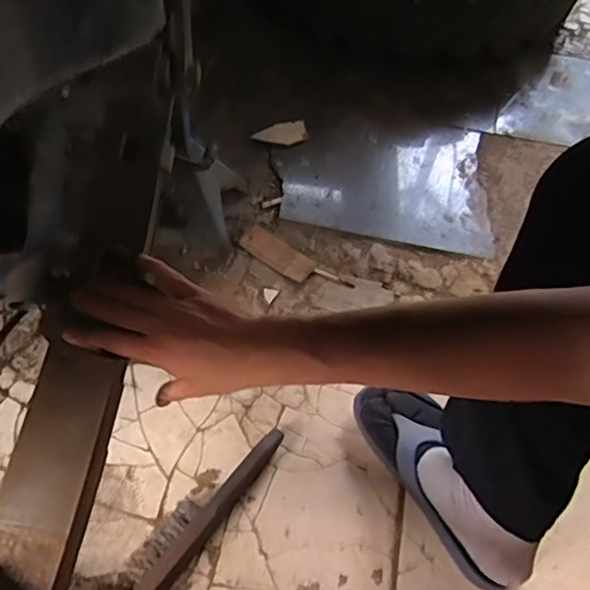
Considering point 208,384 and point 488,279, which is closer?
point 208,384

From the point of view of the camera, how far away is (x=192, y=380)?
477mm

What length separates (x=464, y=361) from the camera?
383 millimetres

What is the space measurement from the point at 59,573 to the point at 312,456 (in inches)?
13.82

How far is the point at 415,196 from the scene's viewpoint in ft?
3.109

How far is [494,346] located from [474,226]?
23.22 inches

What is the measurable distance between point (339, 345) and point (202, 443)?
0.364m

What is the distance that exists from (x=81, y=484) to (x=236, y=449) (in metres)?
0.288

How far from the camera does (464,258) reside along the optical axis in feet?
2.893

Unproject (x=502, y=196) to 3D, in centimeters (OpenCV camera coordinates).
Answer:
(34.1, -16.5, 96.6)

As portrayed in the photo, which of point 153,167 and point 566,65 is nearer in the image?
point 153,167

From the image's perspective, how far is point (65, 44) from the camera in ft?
1.067

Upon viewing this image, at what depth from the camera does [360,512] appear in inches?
26.74

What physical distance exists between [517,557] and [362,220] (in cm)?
52.1

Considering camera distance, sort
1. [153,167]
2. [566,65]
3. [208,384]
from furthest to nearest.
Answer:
[566,65] → [153,167] → [208,384]

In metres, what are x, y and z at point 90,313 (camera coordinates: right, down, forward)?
(-0.174, 0.015, 0.492)

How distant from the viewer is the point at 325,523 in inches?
26.49

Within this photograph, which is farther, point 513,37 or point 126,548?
point 513,37

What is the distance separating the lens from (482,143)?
1017 mm

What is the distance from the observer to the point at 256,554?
2.146 ft

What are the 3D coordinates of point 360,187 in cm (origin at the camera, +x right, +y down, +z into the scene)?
(10.9, -18.1, 96.5)

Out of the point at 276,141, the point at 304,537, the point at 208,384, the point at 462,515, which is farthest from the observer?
the point at 276,141

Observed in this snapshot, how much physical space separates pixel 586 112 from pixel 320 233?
56.7cm
